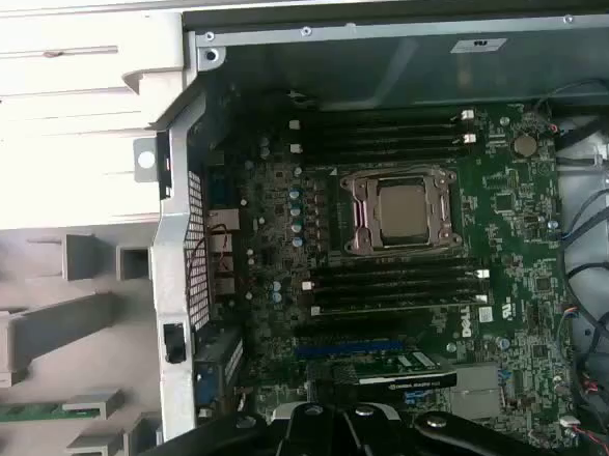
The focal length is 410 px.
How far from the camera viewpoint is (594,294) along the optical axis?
36.5 cm

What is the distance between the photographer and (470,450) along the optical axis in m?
0.09

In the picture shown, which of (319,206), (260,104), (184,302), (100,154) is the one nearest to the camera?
(184,302)

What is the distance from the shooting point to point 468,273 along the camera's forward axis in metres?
0.35

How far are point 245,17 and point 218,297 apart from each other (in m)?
0.21

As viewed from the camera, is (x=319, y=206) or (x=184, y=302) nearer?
(x=184, y=302)

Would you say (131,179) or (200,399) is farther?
(131,179)

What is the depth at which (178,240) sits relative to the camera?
0.21 meters

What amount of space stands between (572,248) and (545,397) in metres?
0.13

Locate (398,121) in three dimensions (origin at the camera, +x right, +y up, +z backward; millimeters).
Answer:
(83, 93, -360)

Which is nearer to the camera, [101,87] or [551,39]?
[551,39]

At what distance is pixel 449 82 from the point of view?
31.4 cm

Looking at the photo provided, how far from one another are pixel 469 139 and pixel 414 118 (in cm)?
5.0

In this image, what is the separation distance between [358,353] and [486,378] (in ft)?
0.37

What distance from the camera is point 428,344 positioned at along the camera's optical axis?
35.6 cm

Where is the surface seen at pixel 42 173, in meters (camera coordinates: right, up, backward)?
(-0.240, 0.050, -0.373)

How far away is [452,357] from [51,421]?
14.02 inches

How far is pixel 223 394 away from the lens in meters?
0.24

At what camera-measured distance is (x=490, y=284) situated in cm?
35.9

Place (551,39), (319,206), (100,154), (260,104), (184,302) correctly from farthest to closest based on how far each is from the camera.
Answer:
1. (100,154)
2. (319,206)
3. (260,104)
4. (551,39)
5. (184,302)

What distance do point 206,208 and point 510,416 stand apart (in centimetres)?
31.5

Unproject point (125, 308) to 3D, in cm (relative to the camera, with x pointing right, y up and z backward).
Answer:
(-15.9, -7.1, -36.4)

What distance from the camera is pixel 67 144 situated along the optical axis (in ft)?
1.23
